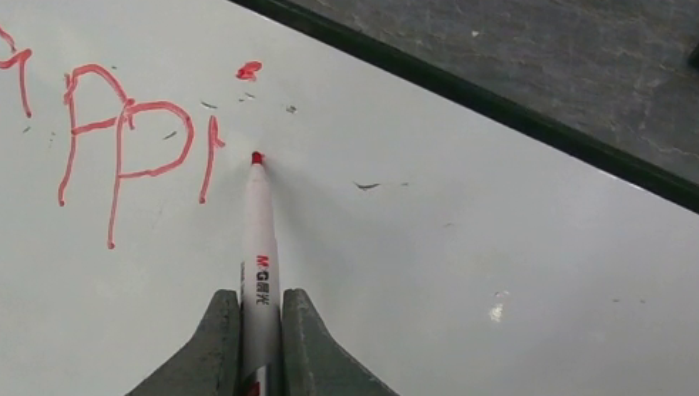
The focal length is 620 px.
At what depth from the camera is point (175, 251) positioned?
0.205 m

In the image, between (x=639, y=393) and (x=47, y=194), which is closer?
(x=639, y=393)

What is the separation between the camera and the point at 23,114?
20.0 centimetres

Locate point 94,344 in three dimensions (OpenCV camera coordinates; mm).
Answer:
(-101, 58, 231)

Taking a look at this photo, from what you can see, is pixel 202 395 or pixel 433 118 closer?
pixel 202 395

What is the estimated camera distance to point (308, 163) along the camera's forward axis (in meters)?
0.184

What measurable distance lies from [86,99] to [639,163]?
0.162 meters

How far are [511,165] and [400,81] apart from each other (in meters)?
0.037

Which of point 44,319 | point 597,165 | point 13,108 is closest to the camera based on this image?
point 597,165

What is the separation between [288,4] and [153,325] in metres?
0.125

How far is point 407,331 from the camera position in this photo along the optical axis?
0.196m

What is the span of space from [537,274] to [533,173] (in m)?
0.030

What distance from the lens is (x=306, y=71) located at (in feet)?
0.572

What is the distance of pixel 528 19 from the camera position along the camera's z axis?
46.5 centimetres

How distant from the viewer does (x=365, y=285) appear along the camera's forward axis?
194mm

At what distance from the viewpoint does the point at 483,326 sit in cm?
18.9

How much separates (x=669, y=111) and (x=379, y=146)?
1.136 ft

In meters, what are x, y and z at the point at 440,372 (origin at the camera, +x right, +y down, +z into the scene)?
(0.028, 0.056, 0.198)

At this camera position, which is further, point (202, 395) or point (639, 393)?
point (639, 393)

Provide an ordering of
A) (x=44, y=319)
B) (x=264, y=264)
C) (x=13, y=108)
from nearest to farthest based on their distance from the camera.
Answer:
(x=264, y=264), (x=13, y=108), (x=44, y=319)

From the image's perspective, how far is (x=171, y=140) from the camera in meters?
0.191

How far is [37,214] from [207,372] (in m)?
0.156

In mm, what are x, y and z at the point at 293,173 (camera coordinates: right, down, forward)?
(-17, -7, 186)
